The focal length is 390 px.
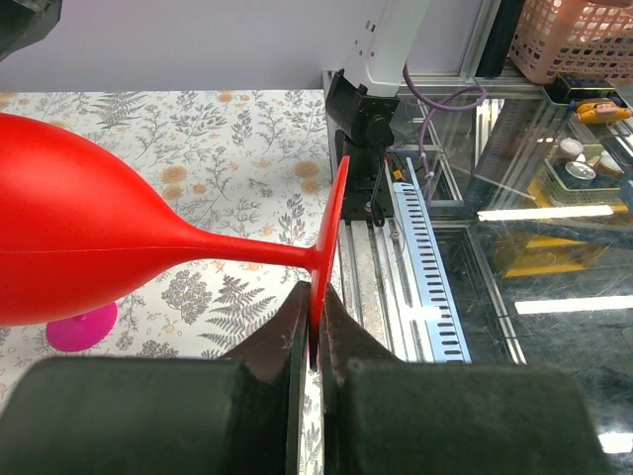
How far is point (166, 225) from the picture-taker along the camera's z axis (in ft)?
0.44

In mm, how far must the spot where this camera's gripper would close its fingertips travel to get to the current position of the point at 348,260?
346

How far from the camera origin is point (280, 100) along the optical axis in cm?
72.6

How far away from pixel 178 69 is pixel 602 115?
0.80 m

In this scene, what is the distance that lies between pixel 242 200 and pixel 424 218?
0.26 metres

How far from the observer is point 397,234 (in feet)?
1.70

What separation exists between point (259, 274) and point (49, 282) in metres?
0.36

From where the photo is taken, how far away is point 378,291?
46.5 centimetres

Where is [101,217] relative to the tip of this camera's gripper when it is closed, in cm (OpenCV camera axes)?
(-6.5, -2.7, -2.8)

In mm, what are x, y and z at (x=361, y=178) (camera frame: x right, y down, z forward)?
(62, -93, 559)

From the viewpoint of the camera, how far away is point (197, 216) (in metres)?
0.54

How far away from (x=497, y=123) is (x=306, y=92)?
0.36 metres

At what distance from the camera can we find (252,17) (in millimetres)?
704

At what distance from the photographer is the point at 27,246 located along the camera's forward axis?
113mm

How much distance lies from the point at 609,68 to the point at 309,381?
81.9 centimetres

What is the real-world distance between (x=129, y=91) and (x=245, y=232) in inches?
17.44

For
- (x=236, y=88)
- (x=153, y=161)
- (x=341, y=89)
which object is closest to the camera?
(x=341, y=89)

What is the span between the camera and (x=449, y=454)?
0.096 feet

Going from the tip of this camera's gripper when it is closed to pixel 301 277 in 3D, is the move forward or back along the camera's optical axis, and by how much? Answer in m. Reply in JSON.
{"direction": "forward", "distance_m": 0.326}

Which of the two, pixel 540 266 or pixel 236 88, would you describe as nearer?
pixel 540 266

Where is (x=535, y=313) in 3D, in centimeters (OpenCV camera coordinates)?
(25.6, 8.3, 44.9)

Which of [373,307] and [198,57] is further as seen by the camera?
[198,57]

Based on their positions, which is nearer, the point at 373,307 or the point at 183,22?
the point at 373,307

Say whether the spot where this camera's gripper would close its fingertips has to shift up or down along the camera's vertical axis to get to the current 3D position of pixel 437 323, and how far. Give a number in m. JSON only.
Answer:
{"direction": "down", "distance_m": 0.073}

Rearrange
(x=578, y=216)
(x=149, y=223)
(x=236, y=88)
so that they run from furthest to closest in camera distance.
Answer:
(x=236, y=88) > (x=578, y=216) > (x=149, y=223)

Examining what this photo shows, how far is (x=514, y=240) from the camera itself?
20.43 inches

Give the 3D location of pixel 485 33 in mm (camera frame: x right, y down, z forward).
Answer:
(316, -398, 721)
